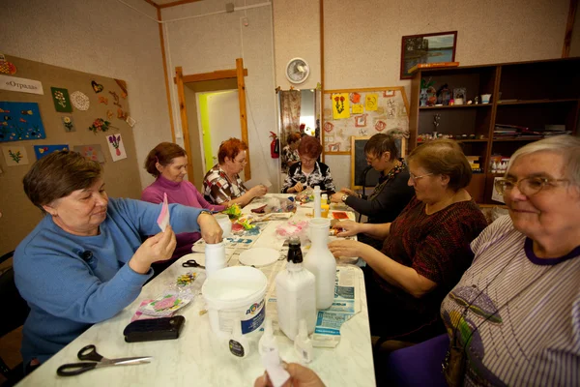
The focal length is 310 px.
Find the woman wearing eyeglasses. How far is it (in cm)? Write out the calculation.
Position in the image: (420, 246)
Opposite edges: (387, 337), (454, 143)
Apparent size = sqrt((454 - 387)^2 + (337 - 143)^2) = 205 px
True size: about 75.1 cm
Depth = focal length * true size / apparent size = 310 * 75.1 / 205 = 113.6 cm
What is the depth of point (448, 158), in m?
1.13
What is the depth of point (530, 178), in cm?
77.3
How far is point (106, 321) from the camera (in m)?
0.90
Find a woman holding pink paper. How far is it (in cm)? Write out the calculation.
Position in the image: (87, 252)
Opposite edges: (21, 350), (126, 199)
Apparent size = sqrt((126 - 21)^2 + (350 - 199)^2) = 184 px
True size: about 55.3 cm
Depth = focal length * true size / apparent size = 310 * 55.3 / 184 = 93.2 cm
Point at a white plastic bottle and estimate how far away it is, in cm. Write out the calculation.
Position in the image: (296, 293)
Opposite edges: (295, 237), (295, 337)
Apparent size = 337 - 237 = 100 px
True size: about 24.1 cm
Depth = focal length * true size / apparent size = 310 * 24.1 / 100 = 74.7 cm
